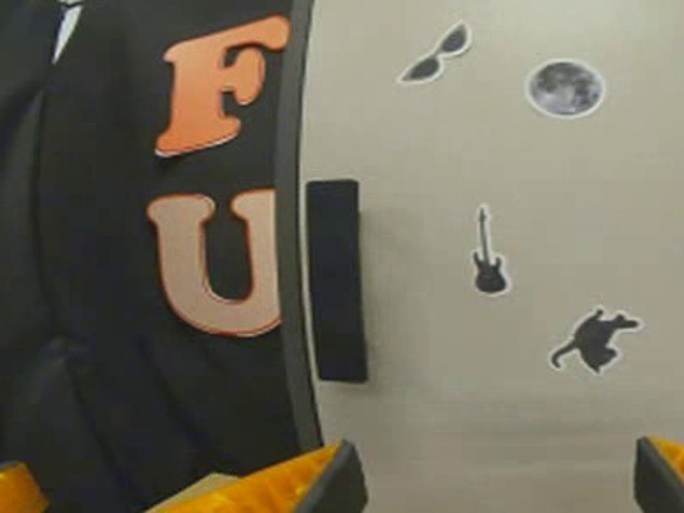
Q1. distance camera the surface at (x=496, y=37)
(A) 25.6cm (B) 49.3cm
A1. (A) 25.6cm

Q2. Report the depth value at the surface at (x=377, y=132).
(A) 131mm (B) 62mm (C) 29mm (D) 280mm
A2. (D) 280mm

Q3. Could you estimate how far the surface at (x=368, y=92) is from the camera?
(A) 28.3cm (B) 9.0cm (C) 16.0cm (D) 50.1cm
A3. (A) 28.3cm

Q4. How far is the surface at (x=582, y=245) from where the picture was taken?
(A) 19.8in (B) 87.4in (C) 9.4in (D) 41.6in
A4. (C) 9.4in

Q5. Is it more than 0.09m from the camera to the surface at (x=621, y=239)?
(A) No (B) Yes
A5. (B) Yes

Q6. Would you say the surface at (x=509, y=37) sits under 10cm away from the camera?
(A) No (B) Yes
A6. (A) No

